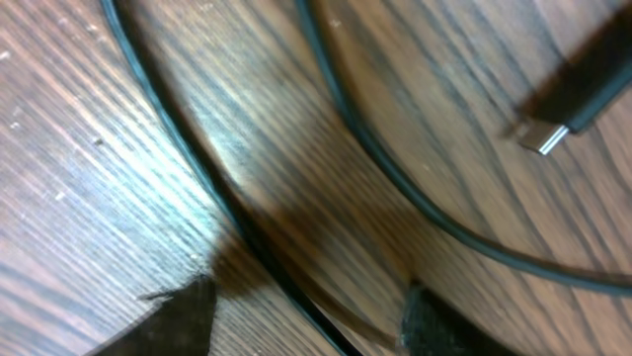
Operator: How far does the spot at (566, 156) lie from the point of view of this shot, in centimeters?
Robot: 7.8 cm.
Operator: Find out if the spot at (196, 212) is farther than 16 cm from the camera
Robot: No.
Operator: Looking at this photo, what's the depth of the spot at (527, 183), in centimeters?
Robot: 8.1 cm.
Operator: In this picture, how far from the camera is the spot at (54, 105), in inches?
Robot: 3.3 in.
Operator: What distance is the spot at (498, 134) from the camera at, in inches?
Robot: 3.0 in.
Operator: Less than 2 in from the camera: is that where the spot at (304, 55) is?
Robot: No.
